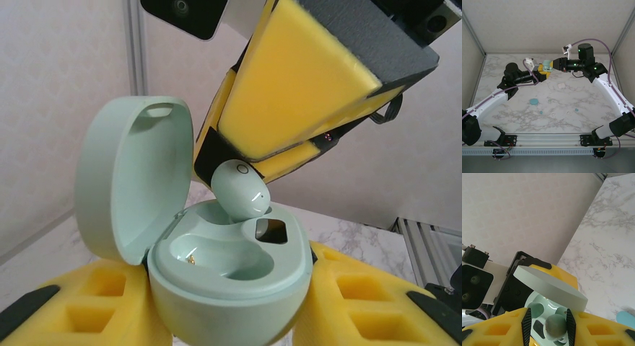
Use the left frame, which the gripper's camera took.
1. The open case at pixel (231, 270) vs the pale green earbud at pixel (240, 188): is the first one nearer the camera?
yes
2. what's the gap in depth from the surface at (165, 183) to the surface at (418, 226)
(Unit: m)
0.598 meters
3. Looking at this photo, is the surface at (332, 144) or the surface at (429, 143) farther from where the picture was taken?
the surface at (429, 143)
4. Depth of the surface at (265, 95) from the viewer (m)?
0.072 meters
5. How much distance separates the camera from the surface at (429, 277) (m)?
0.539 meters
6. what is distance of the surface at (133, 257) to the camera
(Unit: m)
0.066 meters
